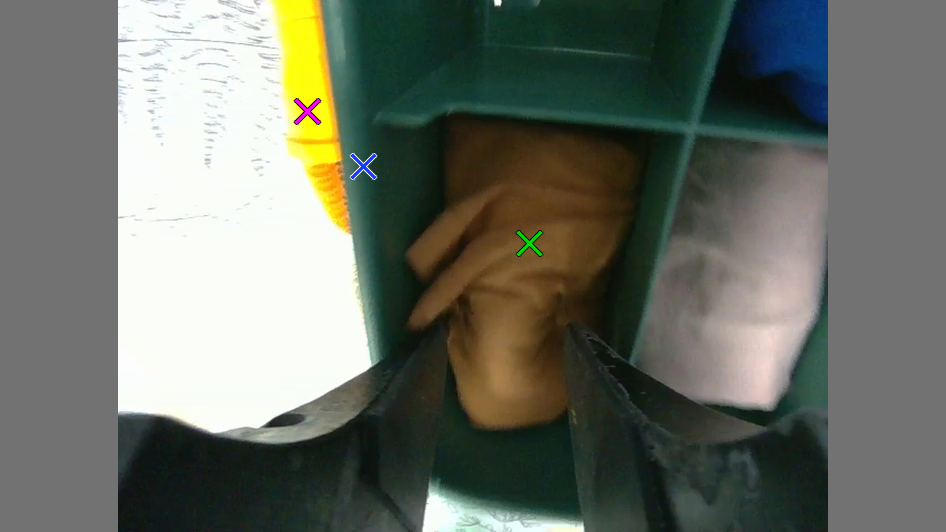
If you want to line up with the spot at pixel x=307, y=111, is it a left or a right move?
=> left
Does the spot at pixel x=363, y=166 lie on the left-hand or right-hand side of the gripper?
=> left
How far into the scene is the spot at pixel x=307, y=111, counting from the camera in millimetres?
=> about 126 mm
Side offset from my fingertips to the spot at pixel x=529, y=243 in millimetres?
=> right 7 mm
